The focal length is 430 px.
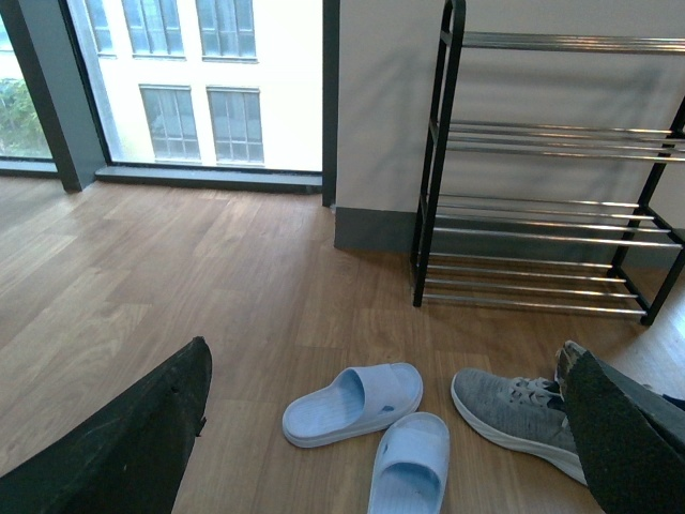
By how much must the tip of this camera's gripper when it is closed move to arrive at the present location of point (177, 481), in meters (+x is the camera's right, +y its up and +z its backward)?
(-0.043, -0.023, 0.015)

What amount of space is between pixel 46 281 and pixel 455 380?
0.92 metres

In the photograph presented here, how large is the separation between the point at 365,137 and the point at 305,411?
0.58 meters

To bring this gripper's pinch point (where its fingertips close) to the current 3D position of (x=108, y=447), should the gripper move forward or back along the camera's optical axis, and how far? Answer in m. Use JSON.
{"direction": "back", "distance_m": 0.037}

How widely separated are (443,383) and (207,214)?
2.802 ft

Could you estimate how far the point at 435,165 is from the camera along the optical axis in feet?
2.37

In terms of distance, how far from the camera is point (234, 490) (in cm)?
56.8

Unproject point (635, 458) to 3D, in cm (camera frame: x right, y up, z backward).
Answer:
(5.1, -3.4, -7.4)

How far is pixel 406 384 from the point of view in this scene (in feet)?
2.19

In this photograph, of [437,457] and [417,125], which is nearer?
[437,457]

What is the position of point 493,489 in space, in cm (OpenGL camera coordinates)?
(20.5, -30.5, -57.1)

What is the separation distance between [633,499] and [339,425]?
22.54 inches

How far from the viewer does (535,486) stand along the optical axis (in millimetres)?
576

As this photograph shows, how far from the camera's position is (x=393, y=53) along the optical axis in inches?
31.72

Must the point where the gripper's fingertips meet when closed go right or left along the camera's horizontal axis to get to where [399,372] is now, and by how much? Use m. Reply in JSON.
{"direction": "right", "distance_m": 0.083}

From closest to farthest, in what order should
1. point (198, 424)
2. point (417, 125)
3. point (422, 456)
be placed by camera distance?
point (198, 424) → point (422, 456) → point (417, 125)

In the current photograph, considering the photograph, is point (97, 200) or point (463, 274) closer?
point (463, 274)

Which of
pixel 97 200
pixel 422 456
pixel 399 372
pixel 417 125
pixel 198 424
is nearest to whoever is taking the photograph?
pixel 198 424

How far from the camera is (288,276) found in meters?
0.98

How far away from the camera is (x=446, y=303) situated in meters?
0.91

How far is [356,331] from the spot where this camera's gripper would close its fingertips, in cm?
72.7

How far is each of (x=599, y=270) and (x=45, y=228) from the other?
4.746 feet

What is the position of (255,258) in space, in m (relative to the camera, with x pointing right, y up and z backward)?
(-0.212, 0.011, -1.048)

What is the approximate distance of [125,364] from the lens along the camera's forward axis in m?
0.75

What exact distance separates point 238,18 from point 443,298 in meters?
1.14

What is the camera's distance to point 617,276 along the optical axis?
3.149ft

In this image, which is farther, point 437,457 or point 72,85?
point 72,85
